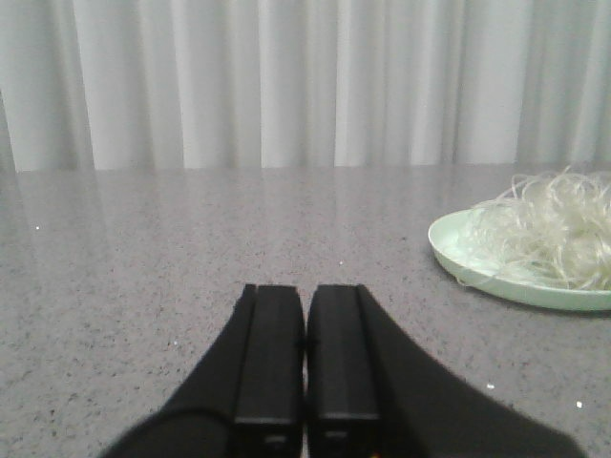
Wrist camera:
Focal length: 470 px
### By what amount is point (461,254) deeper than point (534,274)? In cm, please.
around 8.3 cm

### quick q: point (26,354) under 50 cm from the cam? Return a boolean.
true

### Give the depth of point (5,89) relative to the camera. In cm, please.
around 74.9 cm

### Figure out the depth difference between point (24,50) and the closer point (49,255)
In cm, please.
around 29.0 cm

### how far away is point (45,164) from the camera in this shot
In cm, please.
around 80.7 cm

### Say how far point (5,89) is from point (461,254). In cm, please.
around 73.6 cm

